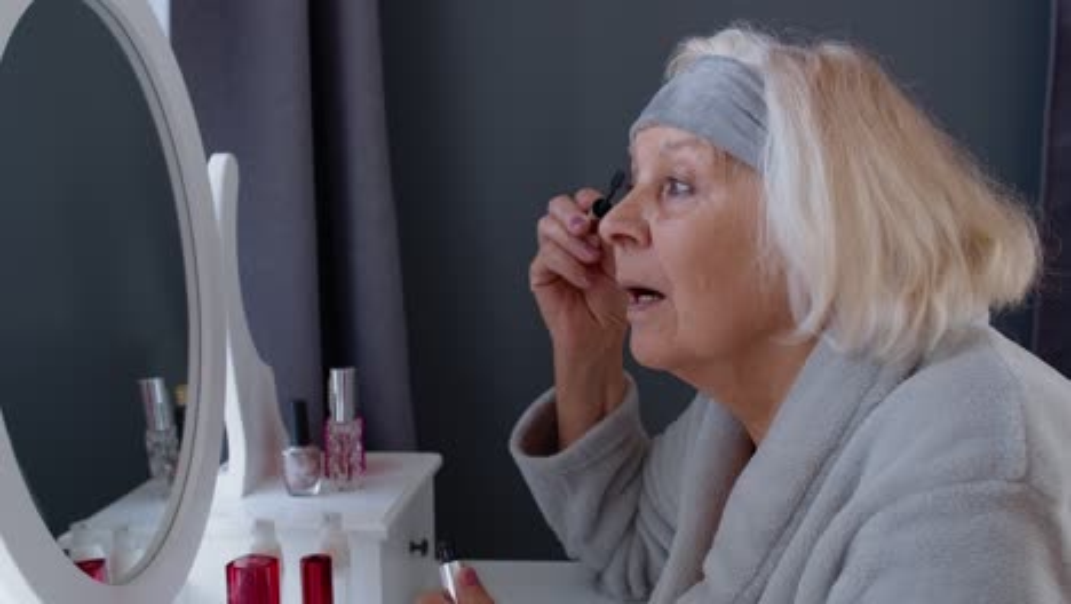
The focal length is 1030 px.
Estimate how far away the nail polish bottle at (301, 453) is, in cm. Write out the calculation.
Opposite edges: (300, 398), (300, 496)
Real size ≈ 9.7 cm
Apparent size = 496 − 398 = 98 px
Depth = focal length × real size ÷ apparent size = 1030 × 9.7 ÷ 98 = 101.9 cm
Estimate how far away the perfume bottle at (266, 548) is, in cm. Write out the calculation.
Opposite edges: (274, 522), (277, 584)
Real size ≈ 5.2 cm
Apparent size = √((277 − 274)² + (584 − 522)²) = 62 px
Depth = focal length × real size ÷ apparent size = 1030 × 5.2 ÷ 62 = 86.4 cm
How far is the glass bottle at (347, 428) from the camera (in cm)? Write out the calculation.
Opposite edges: (341, 367), (346, 490)
Real size ≈ 12.8 cm
Apparent size = √((346 − 341)² + (490 − 367)²) = 123 px
Depth = focal length × real size ÷ apparent size = 1030 × 12.8 ÷ 123 = 107.2 cm
